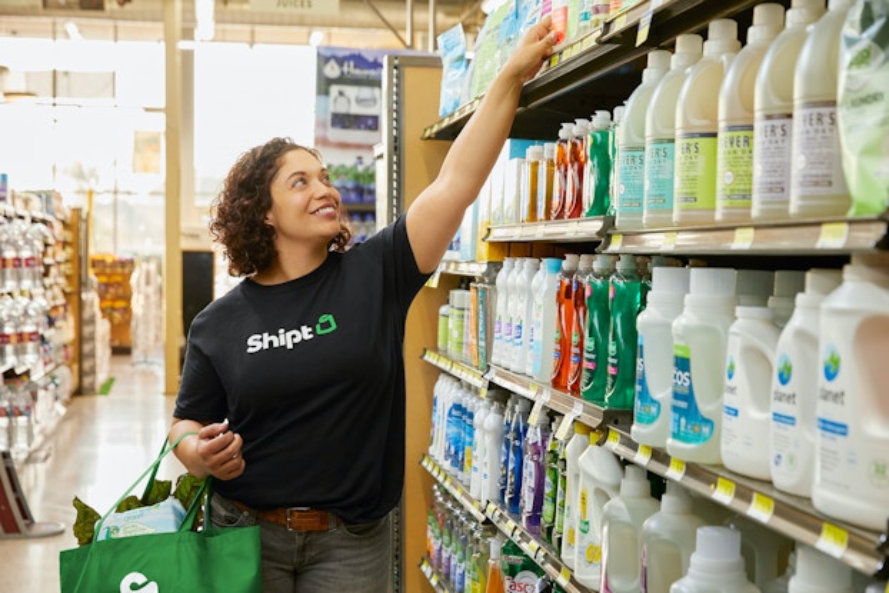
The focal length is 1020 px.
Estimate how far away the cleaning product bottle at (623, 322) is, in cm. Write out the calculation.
Edges: (627, 254), (620, 410)
Real size ≈ 35.4 cm
Size in the image = √((627 − 620)² + (410 − 254)²) = 156 px
Distance = focal length × real size / size in the image = 1020 × 35.4 / 156 = 231.5 cm
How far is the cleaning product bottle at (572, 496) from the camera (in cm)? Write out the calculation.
Edges: (579, 423), (563, 561)
Real size ≈ 36.0 cm
Size in the image = √((579 − 563)² + (561 − 423)²) = 139 px
Distance = focal length × real size / size in the image = 1020 × 36.0 / 139 = 264.2 cm
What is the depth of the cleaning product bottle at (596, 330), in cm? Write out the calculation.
Edges: (600, 254), (591, 403)
Real size ≈ 35.9 cm
Size in the image = √((600 − 591)² + (403 − 254)²) = 149 px
Distance = focal length × real size / size in the image = 1020 × 35.9 / 149 = 245.8 cm
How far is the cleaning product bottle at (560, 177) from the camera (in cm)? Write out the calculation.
Edges: (565, 123), (556, 219)
Real size ≈ 27.3 cm
Size in the image = √((565 − 556)² + (219 − 123)²) = 96 px
Distance = focal length × real size / size in the image = 1020 × 27.3 / 96 = 290.1 cm
